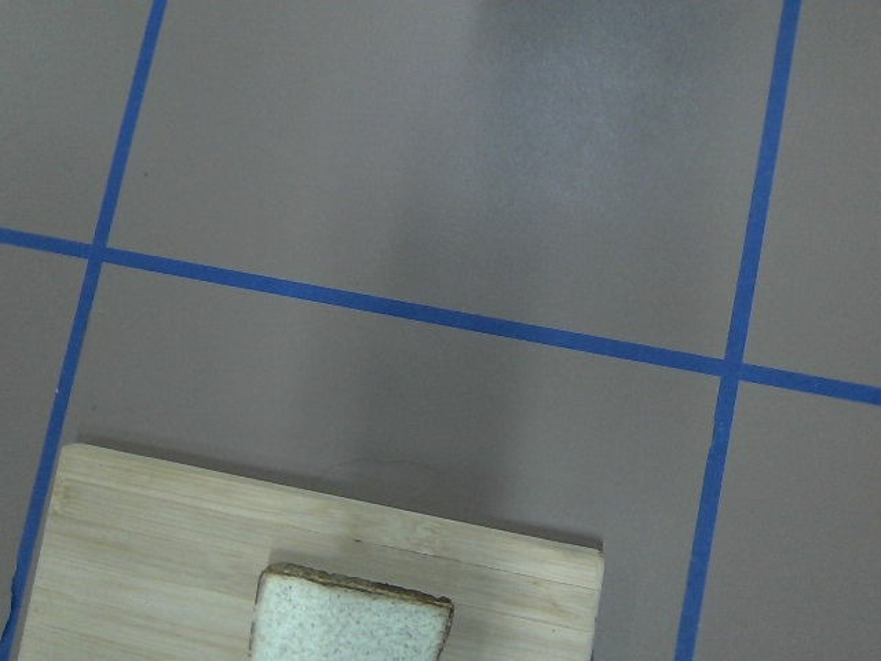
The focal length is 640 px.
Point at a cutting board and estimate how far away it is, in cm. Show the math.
Position in the image: (157, 550)
Endpoints: (40, 552), (598, 552)
Size in pixels = 598 - 40 = 558 px
True size ~ 33.2 cm
Distance = focal length * true size / size in pixels = 640 * 33.2 / 558 = 38.1 cm
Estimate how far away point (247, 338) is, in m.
0.401
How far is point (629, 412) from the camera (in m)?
0.371
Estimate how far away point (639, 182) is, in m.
0.383
